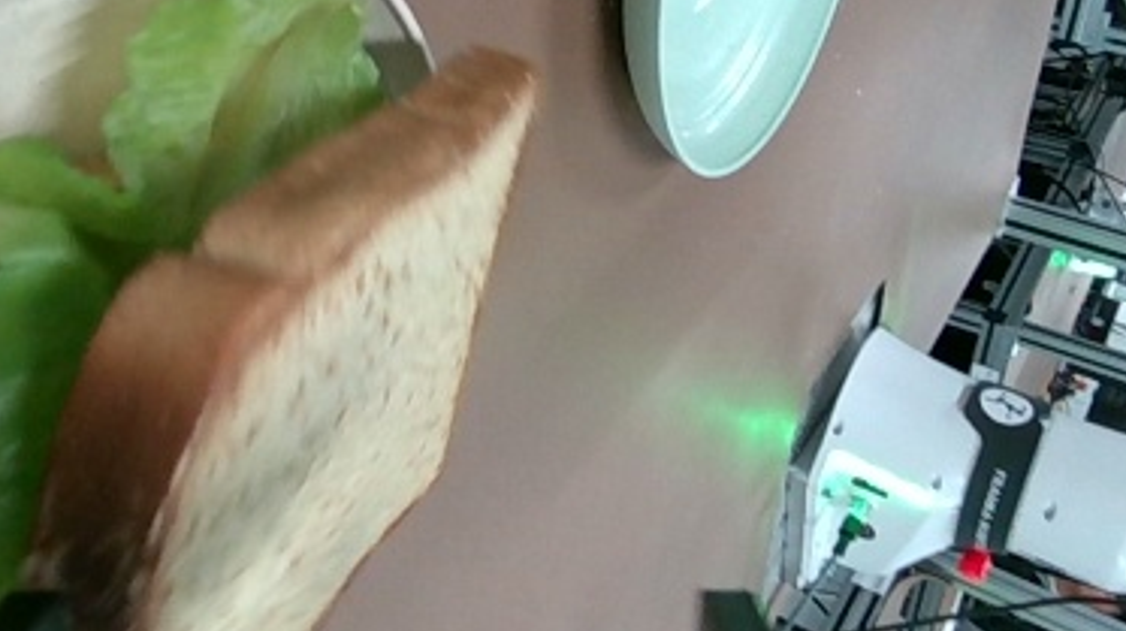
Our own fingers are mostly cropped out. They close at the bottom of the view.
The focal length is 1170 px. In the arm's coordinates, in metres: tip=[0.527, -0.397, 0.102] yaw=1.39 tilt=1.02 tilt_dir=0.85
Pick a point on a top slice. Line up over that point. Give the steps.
Top slice: at (282, 457)
Spot straight below the gripper: (215, 520)
Offset right in the picture ≈ 0.019 m
Offset up in the picture ≈ -0.003 m
Picture right, in the arm's axes = (cos(yaw), sin(yaw)) = (cos(1.39), sin(1.39)) = (0.180, 0.984)
Picture up, in the arm's axes = (-sin(yaw), cos(yaw)) = (-0.984, 0.180)
Move = offset right · picture right + offset up · picture up = 0.019 · (0.180, 0.984) + (-0.003) · (-0.984, 0.180) = (0.006, 0.018) m
Goal = tip + move = (0.527, -0.397) + (0.006, 0.018) = (0.533, -0.379) m
Length of the move = √(0.006² + 0.018²) = 0.019 m
Lined up before moving (within 0.02 m)? 0.019 < 0.02, so yes
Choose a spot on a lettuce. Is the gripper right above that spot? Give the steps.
Lettuce: at (4, 369)
Spot straight below the gripper: (215, 520)
Offset right in the picture ≈ -0.009 m
Offset up in the picture ≈ 0.022 m
Picture right, in the arm's axes = (cos(yaw), sin(yaw)) = (cos(1.39), sin(1.39)) = (0.180, 0.984)
Picture up, in the arm's axes = (-sin(yaw), cos(yaw)) = (-0.984, 0.180)
Move = offset right · picture right + offset up · picture up = -0.009 · (0.180, 0.984) + 0.022 · (-0.984, 0.180) = (-0.023, -0.005) m
Goal = tip + move = (0.527, -0.397) + (-0.023, -0.005) = (0.504, -0.402) m
Length of the move = √((-0.023)² + (-0.005)²) = 0.024 m
Lined up (within 0.02 m)? 0.024 ≥ 0.02, so no
